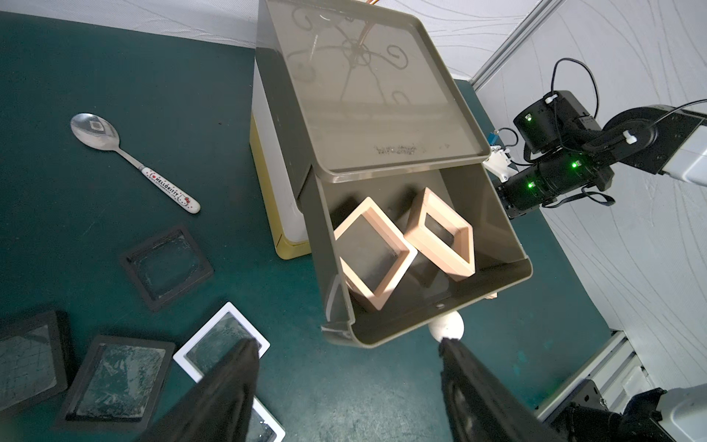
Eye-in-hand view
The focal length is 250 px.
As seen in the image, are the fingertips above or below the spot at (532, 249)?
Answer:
below
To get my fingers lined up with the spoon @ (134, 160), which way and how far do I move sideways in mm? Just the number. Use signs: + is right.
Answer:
-274
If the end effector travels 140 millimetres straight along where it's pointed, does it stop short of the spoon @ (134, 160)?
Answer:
yep
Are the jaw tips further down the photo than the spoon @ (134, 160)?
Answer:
yep
